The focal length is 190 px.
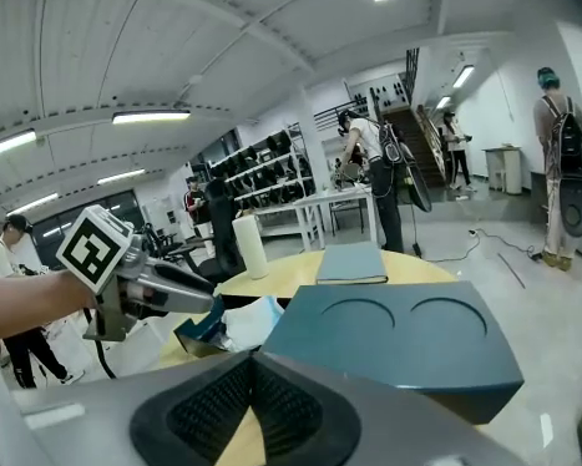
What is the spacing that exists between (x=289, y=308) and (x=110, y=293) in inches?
8.56

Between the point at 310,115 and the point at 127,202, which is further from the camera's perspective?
the point at 127,202

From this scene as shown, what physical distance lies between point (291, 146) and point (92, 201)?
4996 millimetres

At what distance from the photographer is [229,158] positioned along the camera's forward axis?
3528 millimetres

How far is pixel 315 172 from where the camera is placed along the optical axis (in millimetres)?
3261

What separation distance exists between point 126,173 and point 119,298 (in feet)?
18.446

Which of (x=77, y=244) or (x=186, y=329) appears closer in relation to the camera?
(x=77, y=244)

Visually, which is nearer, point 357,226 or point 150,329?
point 150,329

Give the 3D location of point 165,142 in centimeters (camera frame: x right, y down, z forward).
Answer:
(-279.4, -222.7, 362.1)

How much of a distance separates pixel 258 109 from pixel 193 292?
4624mm

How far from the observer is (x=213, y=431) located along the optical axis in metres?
0.052

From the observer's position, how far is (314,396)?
2.20 inches

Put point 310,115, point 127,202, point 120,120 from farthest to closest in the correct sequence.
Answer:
point 127,202 > point 310,115 > point 120,120

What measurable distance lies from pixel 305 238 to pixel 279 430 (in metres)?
2.141

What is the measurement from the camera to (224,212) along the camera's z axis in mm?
1388

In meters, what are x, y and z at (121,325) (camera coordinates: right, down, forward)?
(-0.195, 0.105, 0.146)

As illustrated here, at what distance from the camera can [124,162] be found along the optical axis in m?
3.374

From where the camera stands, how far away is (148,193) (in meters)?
4.282

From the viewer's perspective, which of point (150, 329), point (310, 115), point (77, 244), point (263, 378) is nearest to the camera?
point (263, 378)

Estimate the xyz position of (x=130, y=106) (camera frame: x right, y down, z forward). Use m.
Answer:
(-2.293, -2.075, 1.997)

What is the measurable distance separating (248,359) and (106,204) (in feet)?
19.373

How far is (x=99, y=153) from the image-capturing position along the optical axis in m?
2.499

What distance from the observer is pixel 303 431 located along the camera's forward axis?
0.174 feet
